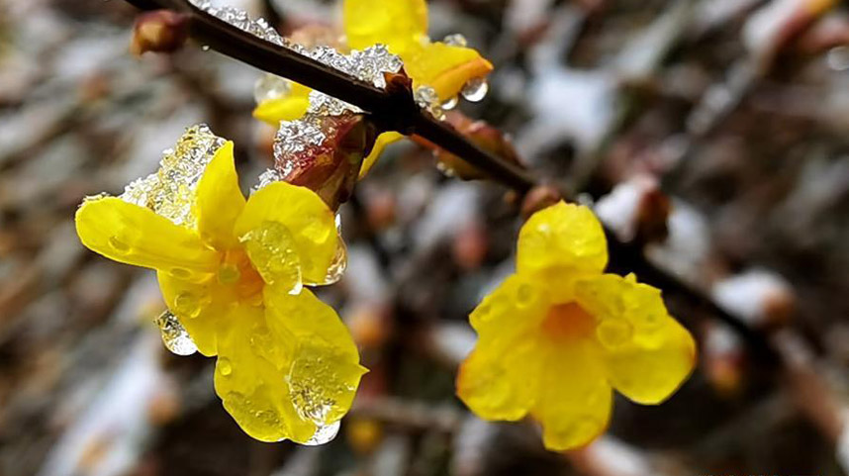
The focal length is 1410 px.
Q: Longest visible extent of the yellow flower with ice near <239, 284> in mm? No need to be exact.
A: 24 mm
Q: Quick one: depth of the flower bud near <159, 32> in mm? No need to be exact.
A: 100 mm
